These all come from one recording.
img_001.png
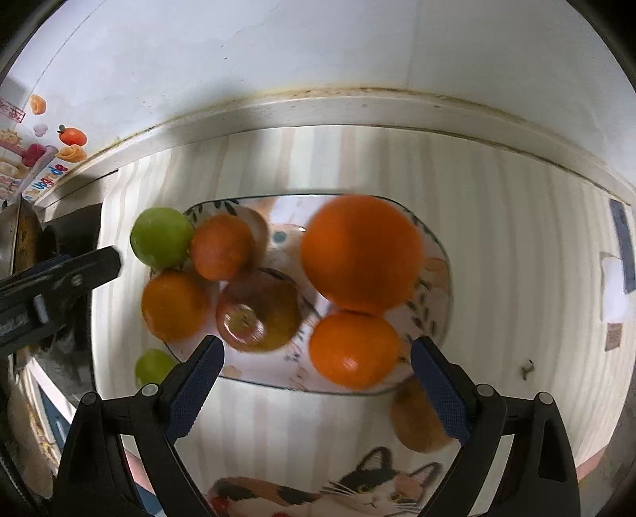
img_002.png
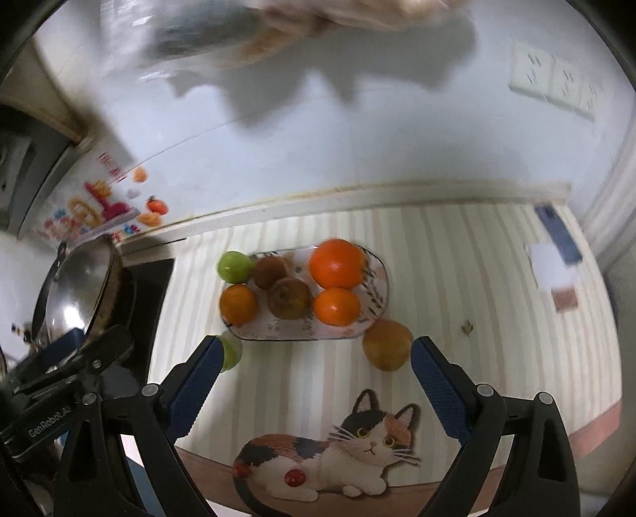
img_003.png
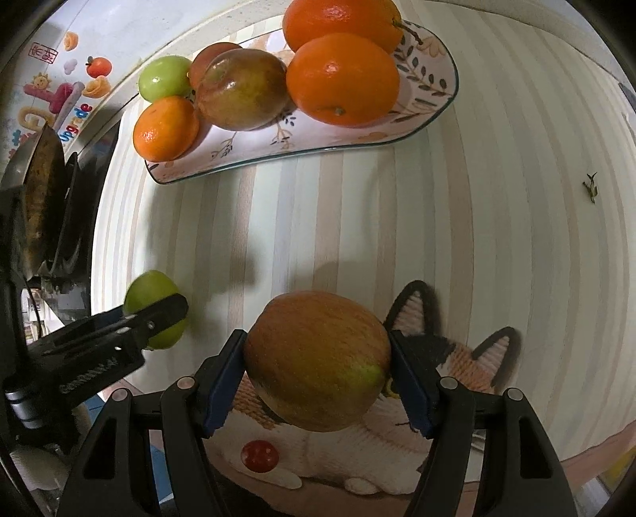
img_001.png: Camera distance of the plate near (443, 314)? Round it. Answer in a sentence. I'd estimate 17 centimetres.
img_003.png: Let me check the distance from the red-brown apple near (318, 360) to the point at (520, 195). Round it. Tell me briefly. Just about 15 centimetres.
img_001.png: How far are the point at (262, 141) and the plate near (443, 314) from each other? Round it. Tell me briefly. Close to 24 centimetres.
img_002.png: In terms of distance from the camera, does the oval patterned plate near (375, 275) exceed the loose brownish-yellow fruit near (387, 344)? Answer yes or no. Yes
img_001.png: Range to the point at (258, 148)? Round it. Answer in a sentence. The point at (258, 148) sits about 24 centimetres away.
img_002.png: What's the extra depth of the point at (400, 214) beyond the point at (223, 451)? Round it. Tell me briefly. Roughly 14 centimetres farther from the camera.
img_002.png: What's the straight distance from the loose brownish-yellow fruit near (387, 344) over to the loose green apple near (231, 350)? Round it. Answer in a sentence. It's about 24 centimetres.
